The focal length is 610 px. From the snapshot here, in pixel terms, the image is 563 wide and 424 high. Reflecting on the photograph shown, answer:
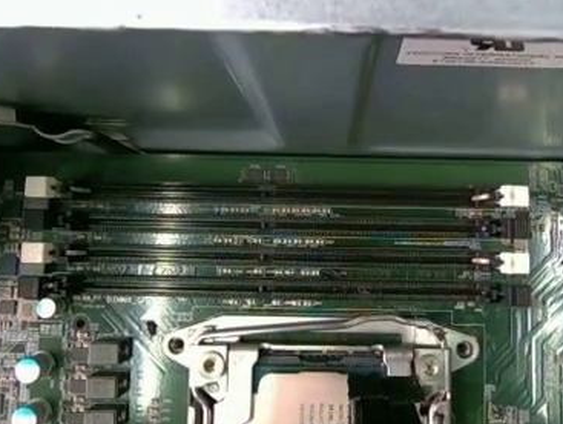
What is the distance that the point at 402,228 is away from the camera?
200 mm

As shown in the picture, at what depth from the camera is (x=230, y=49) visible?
105mm

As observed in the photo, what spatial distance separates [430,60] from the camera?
10.0 centimetres

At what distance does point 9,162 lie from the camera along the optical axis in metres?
0.214

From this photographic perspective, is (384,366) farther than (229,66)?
Yes

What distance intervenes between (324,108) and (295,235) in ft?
0.240

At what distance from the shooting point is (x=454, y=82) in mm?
113

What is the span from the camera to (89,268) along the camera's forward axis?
0.208 m

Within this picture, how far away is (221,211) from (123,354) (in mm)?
55

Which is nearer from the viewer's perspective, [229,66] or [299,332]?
[229,66]

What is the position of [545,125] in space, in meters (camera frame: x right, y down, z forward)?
(0.068, -0.022, 0.150)

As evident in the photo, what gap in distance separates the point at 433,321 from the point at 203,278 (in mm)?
76

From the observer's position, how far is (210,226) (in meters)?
0.205

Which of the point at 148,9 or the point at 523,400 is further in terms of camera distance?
the point at 523,400

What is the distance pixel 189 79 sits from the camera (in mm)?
136

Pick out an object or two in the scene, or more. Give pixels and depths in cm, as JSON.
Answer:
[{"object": "cover", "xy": [235, 372], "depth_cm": 19.8}, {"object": "case wall", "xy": [318, 20], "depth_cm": 5.6}]

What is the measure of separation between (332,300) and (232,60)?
0.355 feet

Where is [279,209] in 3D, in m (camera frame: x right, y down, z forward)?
(0.000, -0.001, 0.204)
